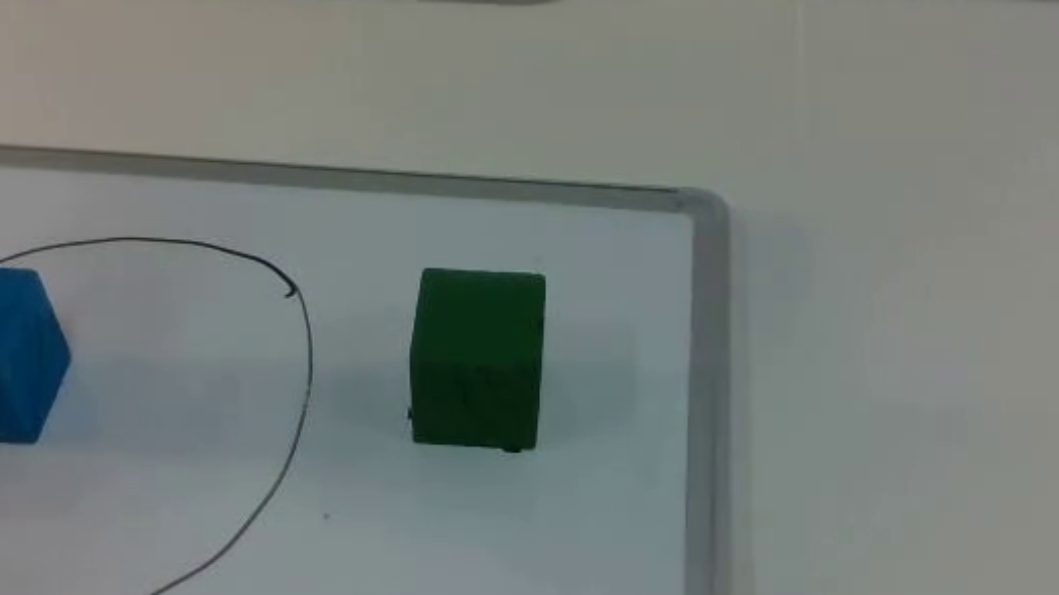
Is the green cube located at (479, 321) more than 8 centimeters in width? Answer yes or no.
No.
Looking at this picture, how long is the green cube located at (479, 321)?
I make the green cube located at (479, 321) about 0.067 meters.
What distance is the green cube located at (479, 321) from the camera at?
The camera is 0.458 meters from the green cube located at (479, 321).
